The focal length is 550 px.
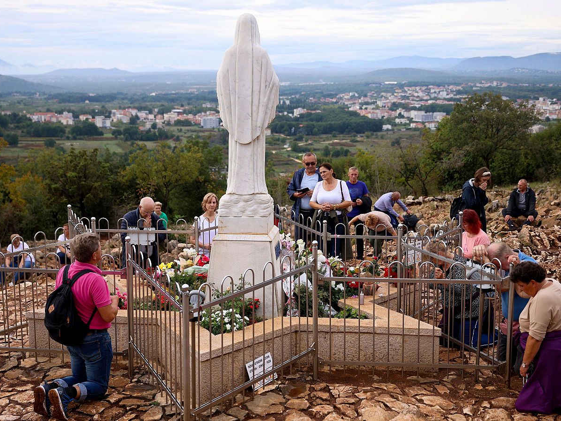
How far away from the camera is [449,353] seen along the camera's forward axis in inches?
217

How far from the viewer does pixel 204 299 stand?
4.48 meters

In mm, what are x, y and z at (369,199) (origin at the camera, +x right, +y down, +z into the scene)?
(1519, -180, 9430)

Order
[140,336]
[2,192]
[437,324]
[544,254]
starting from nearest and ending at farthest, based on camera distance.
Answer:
[140,336] < [437,324] < [544,254] < [2,192]

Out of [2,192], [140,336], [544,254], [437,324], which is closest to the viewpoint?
[140,336]

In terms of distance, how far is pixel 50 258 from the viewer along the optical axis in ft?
49.6

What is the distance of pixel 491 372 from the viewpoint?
5221 millimetres

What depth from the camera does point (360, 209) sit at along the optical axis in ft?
31.1

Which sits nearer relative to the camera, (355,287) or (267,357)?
(267,357)

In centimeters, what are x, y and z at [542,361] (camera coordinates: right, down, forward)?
(207, 119, 437)

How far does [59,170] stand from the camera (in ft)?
115

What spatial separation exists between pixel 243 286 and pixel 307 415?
1168 millimetres

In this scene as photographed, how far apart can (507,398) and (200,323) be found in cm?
282

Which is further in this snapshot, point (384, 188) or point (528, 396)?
point (384, 188)

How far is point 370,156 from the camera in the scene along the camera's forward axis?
4369 centimetres

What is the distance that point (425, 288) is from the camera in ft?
23.3

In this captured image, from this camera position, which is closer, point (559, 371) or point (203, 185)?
point (559, 371)

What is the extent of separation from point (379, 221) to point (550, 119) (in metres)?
54.4

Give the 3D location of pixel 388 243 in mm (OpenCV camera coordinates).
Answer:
(2116, 635, 10808)

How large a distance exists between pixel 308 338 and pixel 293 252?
7.12 feet

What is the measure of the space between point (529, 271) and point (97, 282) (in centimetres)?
341

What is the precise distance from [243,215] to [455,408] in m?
2.84

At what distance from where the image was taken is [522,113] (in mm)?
34798
